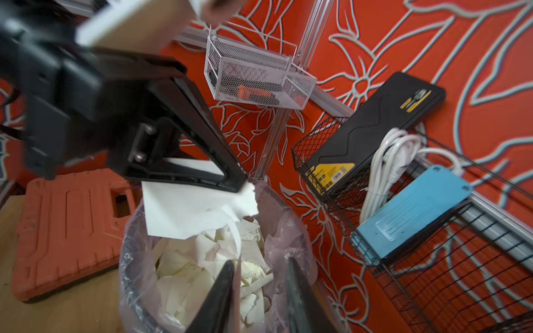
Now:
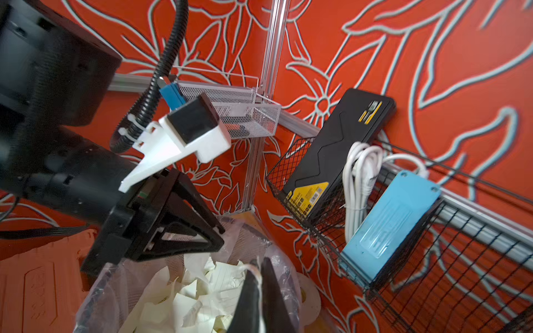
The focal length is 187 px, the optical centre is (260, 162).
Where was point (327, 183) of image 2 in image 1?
[353, 164]
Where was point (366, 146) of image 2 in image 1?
[404, 134]
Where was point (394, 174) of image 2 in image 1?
[424, 168]
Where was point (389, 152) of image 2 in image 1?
[424, 145]
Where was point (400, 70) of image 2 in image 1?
[460, 59]
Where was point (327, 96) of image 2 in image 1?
[368, 78]
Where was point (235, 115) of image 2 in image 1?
[269, 81]
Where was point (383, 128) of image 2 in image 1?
[424, 119]
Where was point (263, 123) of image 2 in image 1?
[293, 96]
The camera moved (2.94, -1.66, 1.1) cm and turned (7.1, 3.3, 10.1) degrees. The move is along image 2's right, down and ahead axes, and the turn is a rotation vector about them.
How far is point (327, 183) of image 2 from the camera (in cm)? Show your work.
Match in image 1: (353, 164)
Lens distortion: small
Without the rotation = (353, 164) rotated by (-7.1, -3.3, -10.1) degrees = (341, 172)
Shift in x = 341 - 327 = 14 px
Pixels from centre = 341 - 260 = 81 px
Depth = (focal length * move right - pixels from centre * move ahead) / shift = (187 * 2.94 - 81 * 1.1) / 14 = (549.78 - 89.1) / 14 = 460.68 / 14 = 32.9 cm
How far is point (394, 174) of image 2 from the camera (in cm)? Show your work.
Match in image 1: (424, 168)
Lens distortion: small
Without the rotation = (424, 168) rotated by (-7.1, -3.3, -10.1) degrees = (407, 164)
Shift in x = 407 - 394 = 13 px
Pixels from centre = 407 - 260 = 147 px
Depth = (focal length * move right - pixels from centre * move ahead) / shift = (187 * 2.94 - 147 * 1.1) / 13 = (549.78 - 161.7) / 13 = 388.08 / 13 = 29.9 cm
